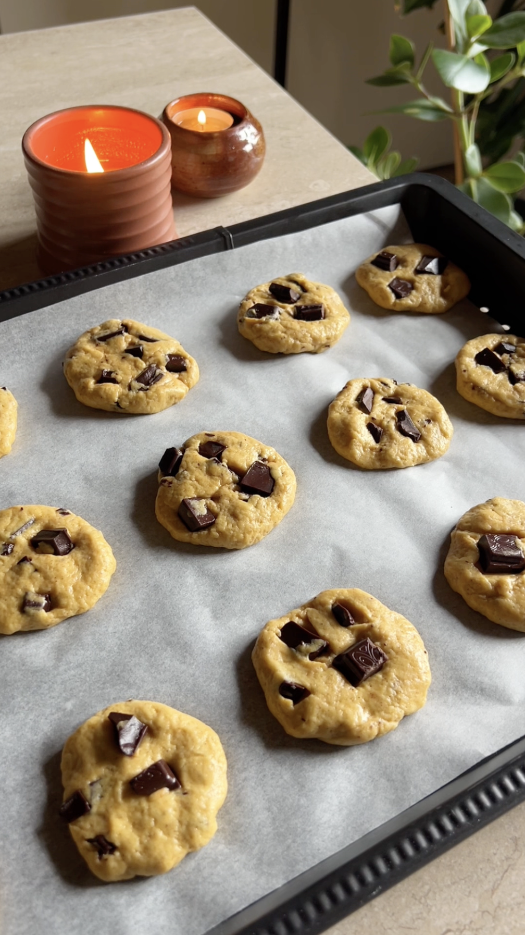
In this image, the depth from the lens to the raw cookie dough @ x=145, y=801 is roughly 0.515 metres.
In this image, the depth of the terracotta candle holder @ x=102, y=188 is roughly 0.652 metres.
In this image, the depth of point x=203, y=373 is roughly 0.680 metres.
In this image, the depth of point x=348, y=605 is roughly 0.577 metres.
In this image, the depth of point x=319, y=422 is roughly 0.664 metres.
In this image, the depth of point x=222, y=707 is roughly 0.550 metres.
